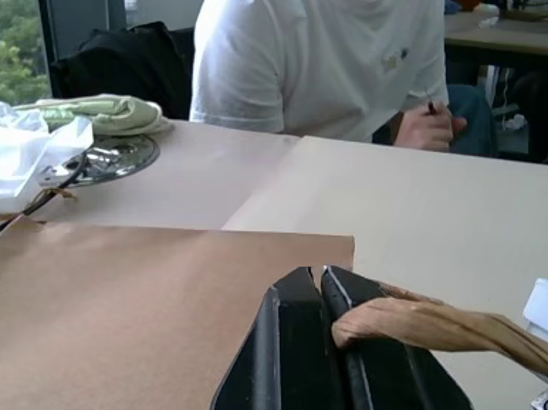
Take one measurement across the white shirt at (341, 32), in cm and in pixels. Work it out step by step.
Physical size ≈ 38.7 cm
Opposite edges: (198, 19), (443, 42)
Size in the image = √((443 - 198)² + (42 - 19)²) = 246 px
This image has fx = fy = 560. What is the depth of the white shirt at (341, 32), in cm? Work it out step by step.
Distance from the camera = focal length · physical size / size in the image = 560 · 38.7 / 246 = 88.1 cm
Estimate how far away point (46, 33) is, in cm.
92.0
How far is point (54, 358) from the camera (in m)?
0.165
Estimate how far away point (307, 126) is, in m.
0.877
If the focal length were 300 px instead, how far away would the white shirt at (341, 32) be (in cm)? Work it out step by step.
Distance from the camera = focal length · physical size / size in the image = 300 · 38.7 / 246 = 47.2 cm
